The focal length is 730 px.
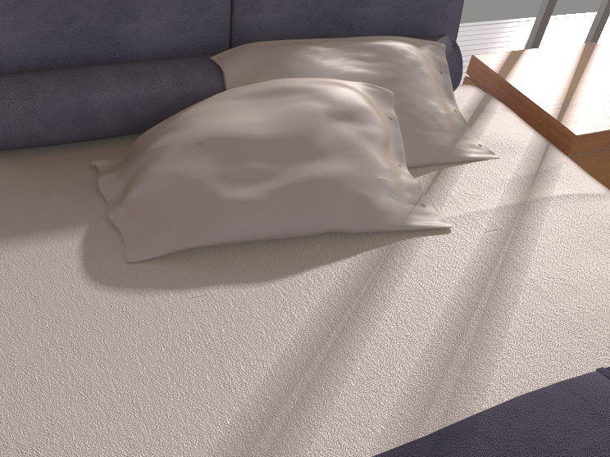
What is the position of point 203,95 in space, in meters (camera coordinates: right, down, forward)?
(-0.28, -0.36, 1.96)

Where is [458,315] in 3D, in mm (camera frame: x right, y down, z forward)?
(340, 193, 1646)

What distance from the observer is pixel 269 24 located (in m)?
2.14

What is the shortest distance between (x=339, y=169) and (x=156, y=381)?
0.70 metres

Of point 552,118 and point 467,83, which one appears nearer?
point 552,118

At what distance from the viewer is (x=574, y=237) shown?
6.36ft

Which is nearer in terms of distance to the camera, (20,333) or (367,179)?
(20,333)

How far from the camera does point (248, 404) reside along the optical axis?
1.37 metres

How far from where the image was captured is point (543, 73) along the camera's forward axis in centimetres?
269

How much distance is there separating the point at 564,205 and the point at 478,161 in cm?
27

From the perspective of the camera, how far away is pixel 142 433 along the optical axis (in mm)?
1287

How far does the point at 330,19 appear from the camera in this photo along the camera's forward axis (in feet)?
7.30

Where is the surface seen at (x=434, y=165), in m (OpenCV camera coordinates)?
(0.37, -0.18, 2.10)

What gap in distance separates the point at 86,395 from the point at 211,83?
962 mm

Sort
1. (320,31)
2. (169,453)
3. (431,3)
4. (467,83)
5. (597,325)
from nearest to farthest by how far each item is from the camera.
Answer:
(169,453)
(597,325)
(320,31)
(431,3)
(467,83)

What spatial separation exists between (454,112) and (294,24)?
556 millimetres

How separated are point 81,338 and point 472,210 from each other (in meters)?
1.07

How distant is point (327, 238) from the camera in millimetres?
1777

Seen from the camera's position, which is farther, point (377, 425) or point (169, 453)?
point (377, 425)

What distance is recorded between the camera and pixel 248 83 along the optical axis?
198 cm

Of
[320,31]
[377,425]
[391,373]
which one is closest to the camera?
[377,425]

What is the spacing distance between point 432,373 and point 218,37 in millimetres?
1148

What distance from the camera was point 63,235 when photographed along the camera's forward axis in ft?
5.37
